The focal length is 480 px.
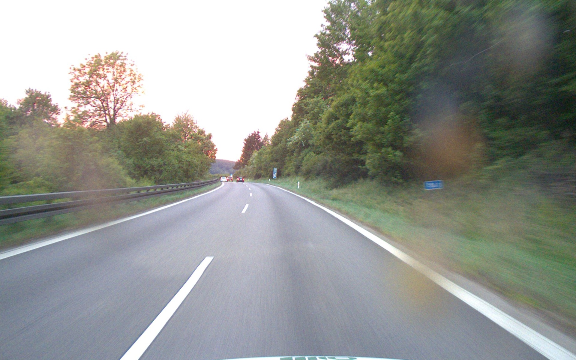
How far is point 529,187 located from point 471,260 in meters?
6.94

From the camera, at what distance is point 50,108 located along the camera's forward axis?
71894 millimetres

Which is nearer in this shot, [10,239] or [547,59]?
[10,239]

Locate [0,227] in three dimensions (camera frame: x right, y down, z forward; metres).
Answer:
(-6.33, 1.05, 10.49)

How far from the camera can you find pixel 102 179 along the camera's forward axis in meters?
39.1

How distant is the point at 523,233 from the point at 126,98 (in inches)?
2366

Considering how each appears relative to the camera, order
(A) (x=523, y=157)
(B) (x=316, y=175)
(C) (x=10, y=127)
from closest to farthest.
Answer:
(A) (x=523, y=157), (C) (x=10, y=127), (B) (x=316, y=175)

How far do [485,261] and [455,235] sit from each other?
279 centimetres

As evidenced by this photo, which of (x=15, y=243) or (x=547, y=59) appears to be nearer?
(x=15, y=243)

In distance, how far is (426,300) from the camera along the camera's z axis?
6039mm

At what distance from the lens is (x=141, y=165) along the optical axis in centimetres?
5559

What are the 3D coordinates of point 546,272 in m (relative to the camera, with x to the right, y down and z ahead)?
(3.40, 1.22, 6.50)

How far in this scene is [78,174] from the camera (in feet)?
123

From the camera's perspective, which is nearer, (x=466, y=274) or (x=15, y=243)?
(x=466, y=274)

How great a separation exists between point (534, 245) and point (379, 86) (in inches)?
649

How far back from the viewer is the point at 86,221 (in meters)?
14.9

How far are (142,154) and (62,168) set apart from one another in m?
17.9

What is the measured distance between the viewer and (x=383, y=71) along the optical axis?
80.8 feet

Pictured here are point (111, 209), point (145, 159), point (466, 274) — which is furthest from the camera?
point (145, 159)

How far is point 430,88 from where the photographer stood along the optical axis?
2383 cm

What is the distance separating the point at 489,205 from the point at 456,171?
9199 mm

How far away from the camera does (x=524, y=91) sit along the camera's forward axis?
66.5ft

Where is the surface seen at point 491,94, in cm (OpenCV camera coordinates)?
(825, -326, 2006)
